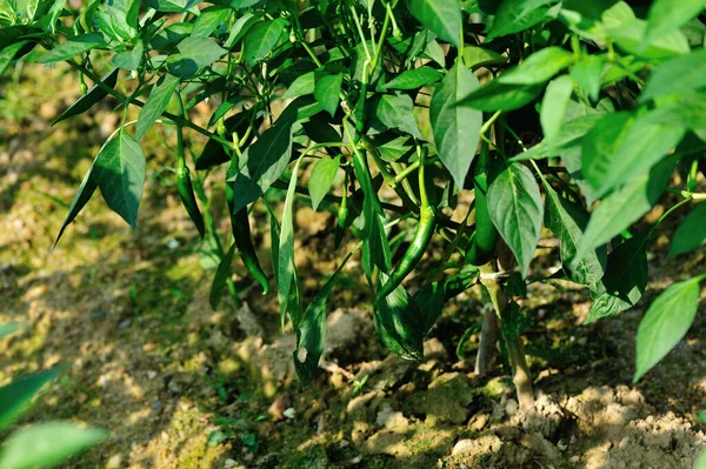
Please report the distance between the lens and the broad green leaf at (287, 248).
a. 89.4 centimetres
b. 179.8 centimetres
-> a
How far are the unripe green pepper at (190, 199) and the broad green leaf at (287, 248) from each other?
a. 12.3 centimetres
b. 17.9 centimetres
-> a
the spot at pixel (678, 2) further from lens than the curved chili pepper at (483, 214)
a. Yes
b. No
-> b
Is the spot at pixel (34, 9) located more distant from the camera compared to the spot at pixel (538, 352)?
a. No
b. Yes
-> a
